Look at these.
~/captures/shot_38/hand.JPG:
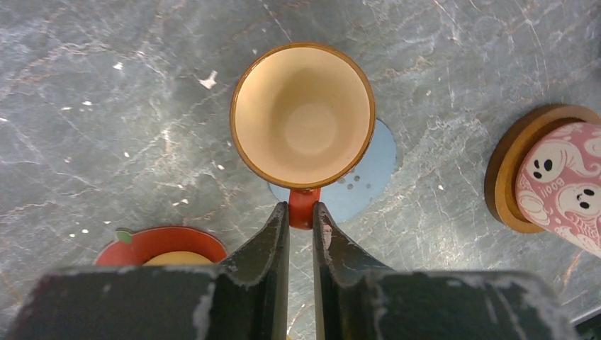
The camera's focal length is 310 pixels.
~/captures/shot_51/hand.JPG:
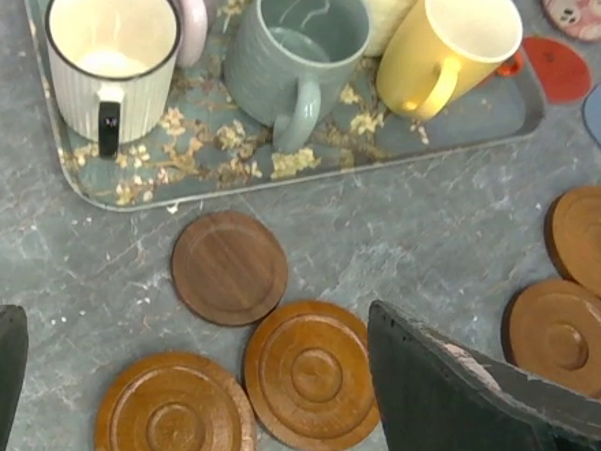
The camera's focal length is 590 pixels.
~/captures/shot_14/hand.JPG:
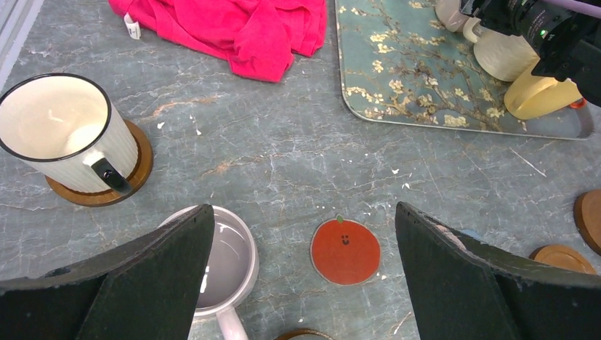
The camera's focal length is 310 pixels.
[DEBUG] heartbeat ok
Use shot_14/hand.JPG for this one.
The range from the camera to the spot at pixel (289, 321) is 33.9 centimetres.
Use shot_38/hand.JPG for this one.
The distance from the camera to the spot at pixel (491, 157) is 23.9 centimetres.
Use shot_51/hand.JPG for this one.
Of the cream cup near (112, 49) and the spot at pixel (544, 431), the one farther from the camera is the cream cup near (112, 49).
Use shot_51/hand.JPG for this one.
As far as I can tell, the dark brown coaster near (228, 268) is 44.2 centimetres from the camera.
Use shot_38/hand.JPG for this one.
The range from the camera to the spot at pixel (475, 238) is 26.3 centimetres.
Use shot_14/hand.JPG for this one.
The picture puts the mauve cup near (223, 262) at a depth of 34.5 centimetres.
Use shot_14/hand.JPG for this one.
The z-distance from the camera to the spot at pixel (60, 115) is 31.3 centimetres.
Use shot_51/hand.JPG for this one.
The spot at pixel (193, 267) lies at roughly 43.3 centimetres from the camera.
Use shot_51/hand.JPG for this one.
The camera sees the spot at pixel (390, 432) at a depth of 13.4 centimetres.
